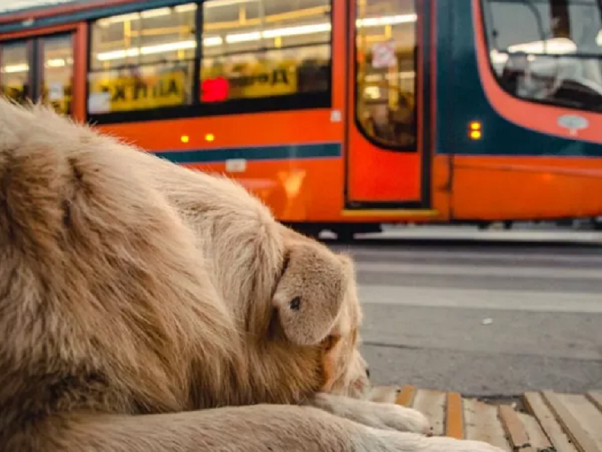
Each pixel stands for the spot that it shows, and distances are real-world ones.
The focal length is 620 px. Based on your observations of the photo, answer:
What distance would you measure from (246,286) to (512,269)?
4838 mm

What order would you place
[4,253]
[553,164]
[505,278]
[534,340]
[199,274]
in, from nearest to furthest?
1. [4,253]
2. [199,274]
3. [534,340]
4. [505,278]
5. [553,164]

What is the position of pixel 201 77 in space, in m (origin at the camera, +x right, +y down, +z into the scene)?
(-1.31, -1.94, 8.10)

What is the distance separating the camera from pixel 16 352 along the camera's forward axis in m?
1.15

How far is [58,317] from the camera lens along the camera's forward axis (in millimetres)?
1186

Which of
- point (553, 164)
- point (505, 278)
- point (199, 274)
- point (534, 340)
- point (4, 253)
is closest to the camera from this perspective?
point (4, 253)

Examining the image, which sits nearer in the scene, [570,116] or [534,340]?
[534,340]

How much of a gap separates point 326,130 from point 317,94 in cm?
47

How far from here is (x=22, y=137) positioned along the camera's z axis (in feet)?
4.59

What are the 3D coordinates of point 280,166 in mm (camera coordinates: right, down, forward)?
(-271, -766, 8052)

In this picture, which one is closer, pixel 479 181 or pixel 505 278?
pixel 505 278

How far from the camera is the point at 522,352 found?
122 inches

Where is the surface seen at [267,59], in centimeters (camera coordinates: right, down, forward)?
(-43, -210, 785)

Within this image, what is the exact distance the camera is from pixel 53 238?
1.25 metres

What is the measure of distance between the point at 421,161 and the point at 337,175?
107cm

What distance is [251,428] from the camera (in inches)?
49.6

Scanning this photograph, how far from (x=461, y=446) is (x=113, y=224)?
38.2 inches

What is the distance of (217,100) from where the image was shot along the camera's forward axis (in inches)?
319

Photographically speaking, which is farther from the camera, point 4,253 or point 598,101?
point 598,101

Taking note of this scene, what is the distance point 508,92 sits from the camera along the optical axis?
7.53m

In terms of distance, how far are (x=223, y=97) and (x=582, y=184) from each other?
457 centimetres

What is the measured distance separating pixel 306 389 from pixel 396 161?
6.41m

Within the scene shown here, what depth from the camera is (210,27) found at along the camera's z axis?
797 cm
